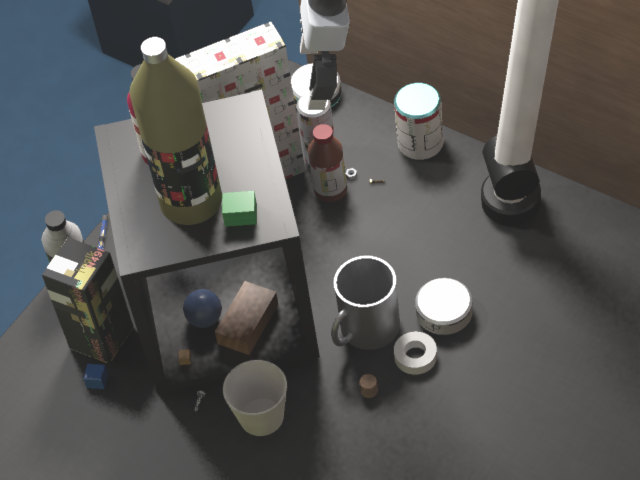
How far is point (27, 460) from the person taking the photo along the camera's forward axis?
100.81 inches

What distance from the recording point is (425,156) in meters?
2.817

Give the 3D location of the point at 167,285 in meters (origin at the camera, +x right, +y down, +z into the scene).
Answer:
(-0.235, 0.070, 2.706)

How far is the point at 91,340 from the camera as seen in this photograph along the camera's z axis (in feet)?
8.567

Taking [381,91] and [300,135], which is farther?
[381,91]

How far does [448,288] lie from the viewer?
8.631 feet

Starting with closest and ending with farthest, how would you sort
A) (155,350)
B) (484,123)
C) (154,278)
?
(155,350) → (154,278) → (484,123)

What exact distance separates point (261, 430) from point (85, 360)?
0.313 m

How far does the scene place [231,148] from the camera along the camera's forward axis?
2.483 m

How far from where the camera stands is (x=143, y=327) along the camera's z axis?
2.469 metres

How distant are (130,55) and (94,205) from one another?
0.430 m

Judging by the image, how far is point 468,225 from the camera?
274.1 cm

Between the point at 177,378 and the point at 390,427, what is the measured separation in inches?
12.85

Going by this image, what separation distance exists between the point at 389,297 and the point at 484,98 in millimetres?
606

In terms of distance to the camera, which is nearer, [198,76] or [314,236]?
[198,76]

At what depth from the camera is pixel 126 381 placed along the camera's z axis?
262.7cm

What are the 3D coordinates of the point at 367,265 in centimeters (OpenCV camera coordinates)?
(7.0, 3.8, 259.6)
